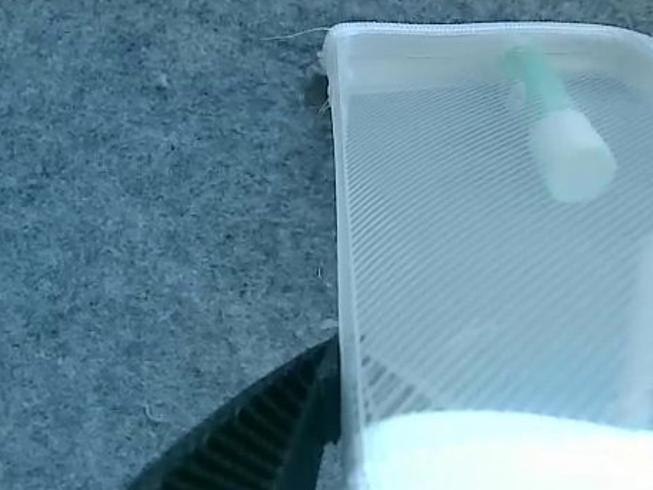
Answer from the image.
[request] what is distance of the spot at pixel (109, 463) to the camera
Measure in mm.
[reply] Close to 253 mm.
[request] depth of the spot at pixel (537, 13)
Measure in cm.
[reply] The camera is 26.3 cm from the spot at pixel (537, 13).
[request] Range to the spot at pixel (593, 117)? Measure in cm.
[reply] Depth: 22.5 cm.
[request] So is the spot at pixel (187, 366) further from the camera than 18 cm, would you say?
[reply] yes
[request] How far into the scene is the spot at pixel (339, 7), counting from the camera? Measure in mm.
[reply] Roughly 273 mm.
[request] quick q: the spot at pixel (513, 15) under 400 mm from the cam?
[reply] yes
